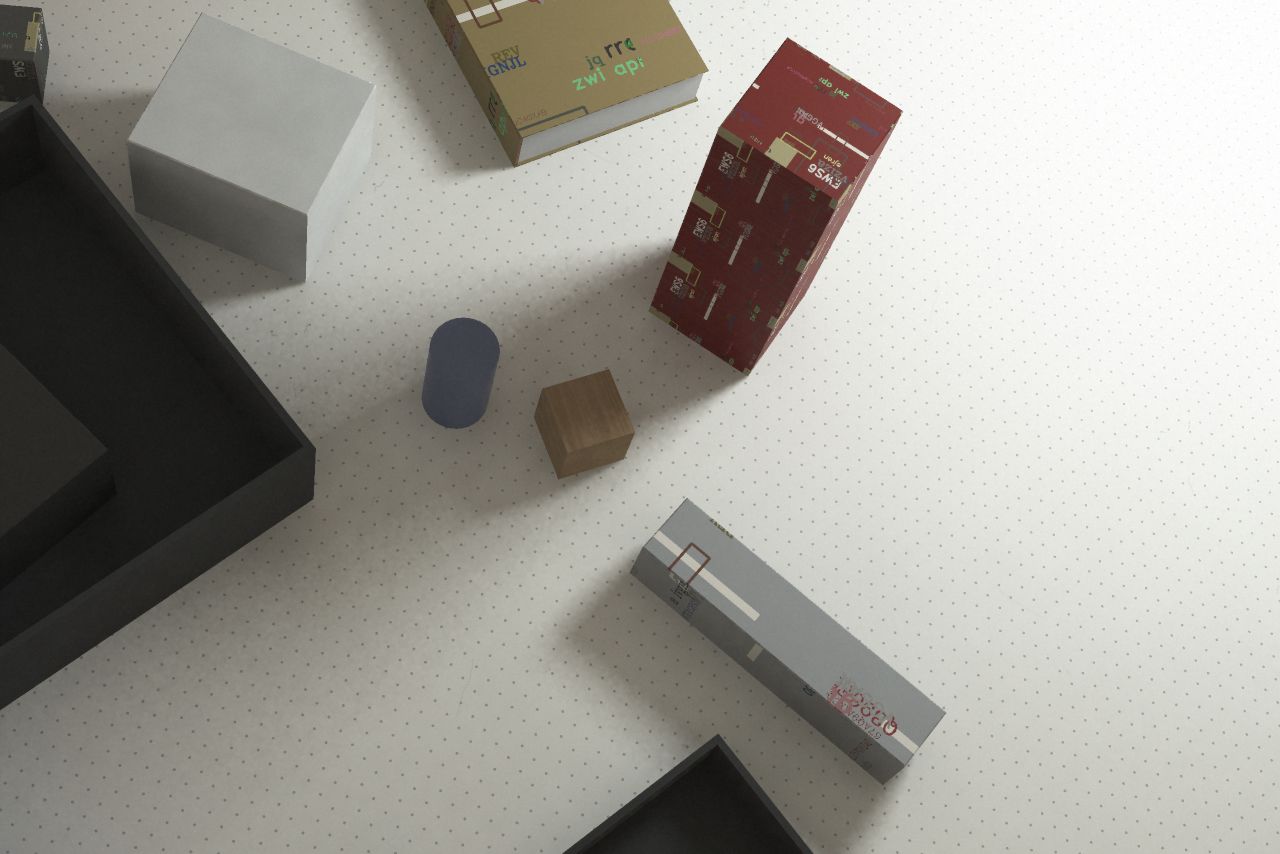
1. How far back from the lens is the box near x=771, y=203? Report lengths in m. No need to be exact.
1.03m
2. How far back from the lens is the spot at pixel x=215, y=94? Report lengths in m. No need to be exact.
1.11m
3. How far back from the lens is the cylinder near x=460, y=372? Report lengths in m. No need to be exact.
1.09m
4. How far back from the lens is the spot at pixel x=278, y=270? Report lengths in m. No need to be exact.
1.16m
